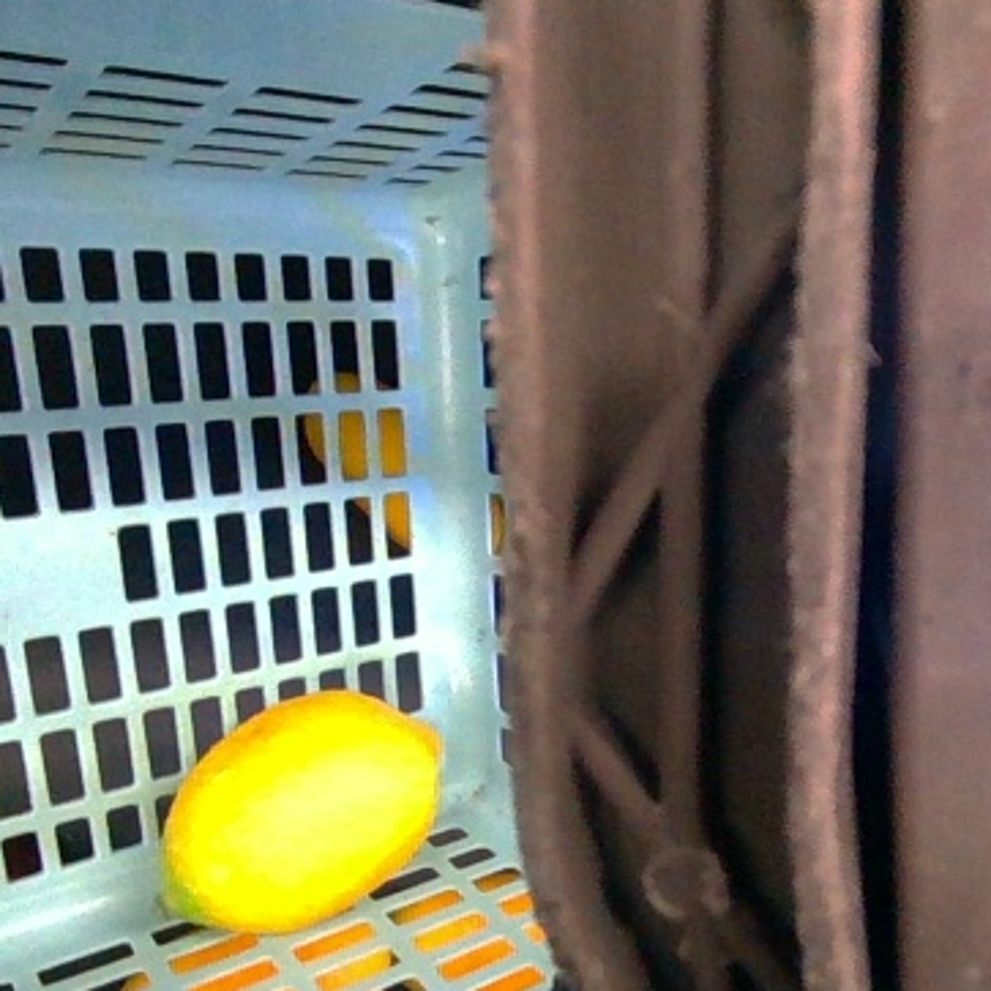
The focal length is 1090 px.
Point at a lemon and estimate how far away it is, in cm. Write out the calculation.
Location: (307, 809)
Edges: (170, 812), (435, 812)
Size in the image = 435 - 170 = 265 px
Physical size ≈ 7.4 cm
Distance = focal length * physical size / size in the image = 1090 * 7.4 / 265 = 30.4 cm
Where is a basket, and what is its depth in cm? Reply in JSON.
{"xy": [124, 222], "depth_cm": 26.8}
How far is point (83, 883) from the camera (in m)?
0.312
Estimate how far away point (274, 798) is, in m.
0.298
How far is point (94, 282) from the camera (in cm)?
26.9
